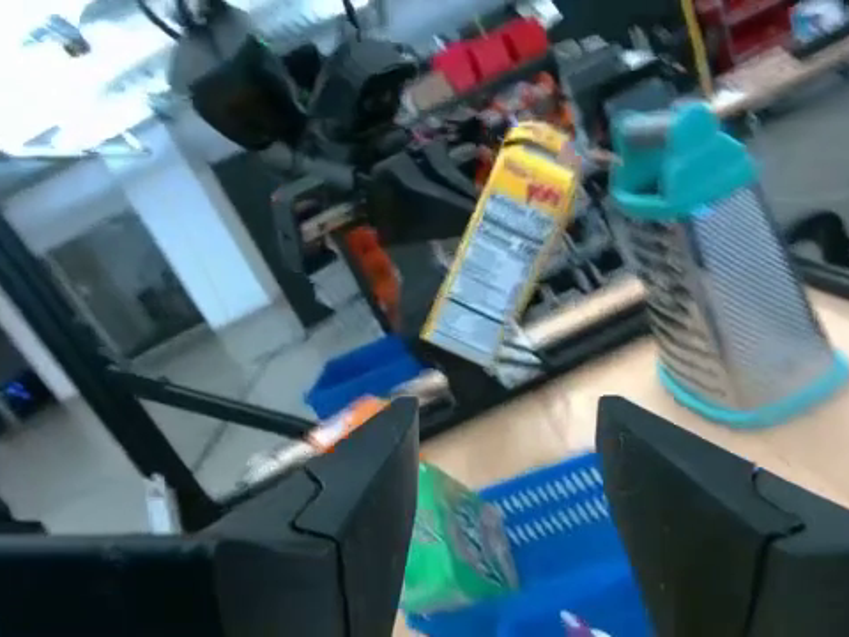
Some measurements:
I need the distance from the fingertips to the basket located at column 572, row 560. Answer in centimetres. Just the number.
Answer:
34.1
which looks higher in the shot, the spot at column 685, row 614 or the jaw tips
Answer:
the jaw tips
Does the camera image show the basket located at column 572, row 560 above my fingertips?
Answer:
no
